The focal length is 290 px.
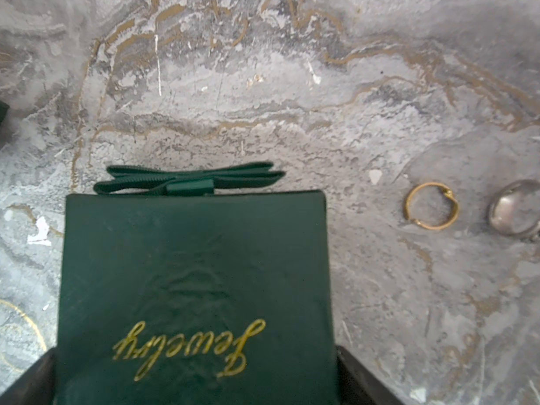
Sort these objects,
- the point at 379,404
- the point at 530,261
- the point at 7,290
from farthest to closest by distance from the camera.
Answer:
1. the point at 530,261
2. the point at 7,290
3. the point at 379,404

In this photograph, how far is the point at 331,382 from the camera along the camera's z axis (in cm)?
9.3

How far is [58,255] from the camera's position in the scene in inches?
4.83

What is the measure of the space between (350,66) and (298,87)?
24 millimetres

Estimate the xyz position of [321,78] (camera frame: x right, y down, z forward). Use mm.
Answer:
(21, -53, 141)

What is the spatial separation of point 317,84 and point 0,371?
19.9 cm

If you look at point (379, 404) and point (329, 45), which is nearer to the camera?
point (379, 404)

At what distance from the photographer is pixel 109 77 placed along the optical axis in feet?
0.419

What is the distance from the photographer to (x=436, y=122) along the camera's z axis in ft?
0.485

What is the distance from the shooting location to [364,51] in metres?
0.144

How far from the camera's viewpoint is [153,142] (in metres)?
0.130

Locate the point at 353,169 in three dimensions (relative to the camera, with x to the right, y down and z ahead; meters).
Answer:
(0.034, -0.014, 0.143)

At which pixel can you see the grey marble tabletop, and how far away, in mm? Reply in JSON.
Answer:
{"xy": [249, 75], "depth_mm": 137}

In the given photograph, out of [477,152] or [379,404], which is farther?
[477,152]

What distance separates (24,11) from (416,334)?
0.763 feet

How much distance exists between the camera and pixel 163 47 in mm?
131

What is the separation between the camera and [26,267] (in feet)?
0.395

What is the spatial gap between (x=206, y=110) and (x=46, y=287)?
0.112m
